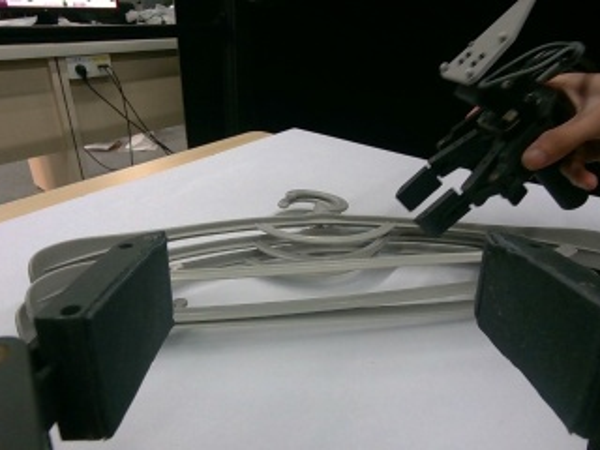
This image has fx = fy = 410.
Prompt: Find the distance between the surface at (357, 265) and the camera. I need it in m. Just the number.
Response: 0.33

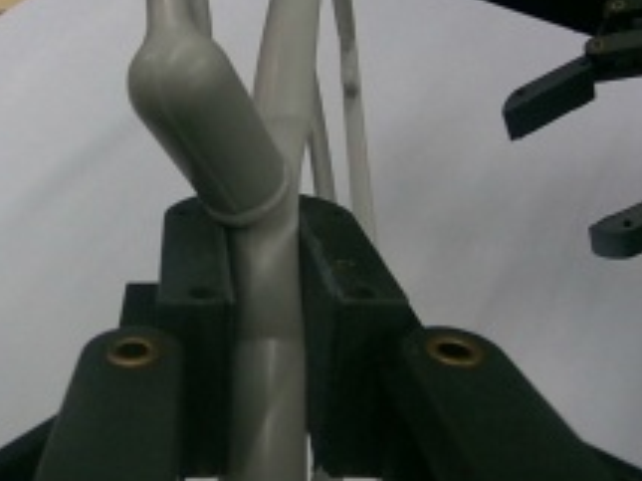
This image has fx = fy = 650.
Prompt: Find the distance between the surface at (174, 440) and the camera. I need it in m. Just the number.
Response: 0.06

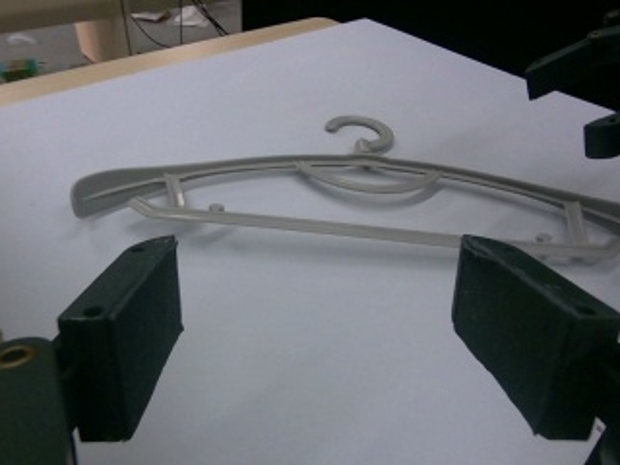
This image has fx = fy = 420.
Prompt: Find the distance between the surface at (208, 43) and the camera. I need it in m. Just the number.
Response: 0.57

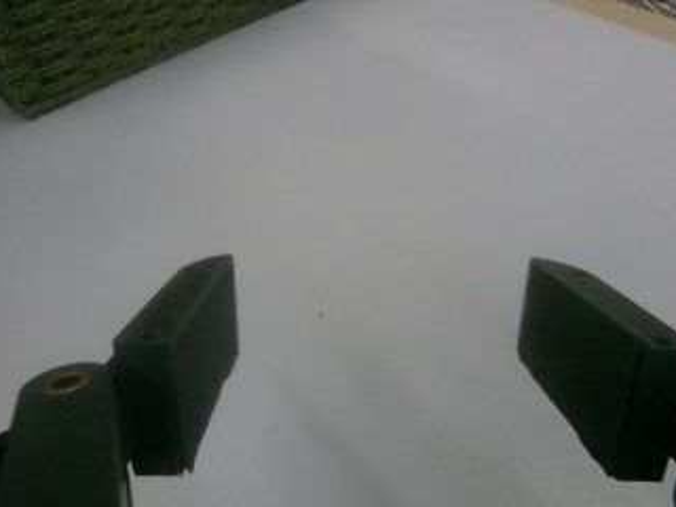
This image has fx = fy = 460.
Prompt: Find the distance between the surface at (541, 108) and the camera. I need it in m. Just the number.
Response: 0.31

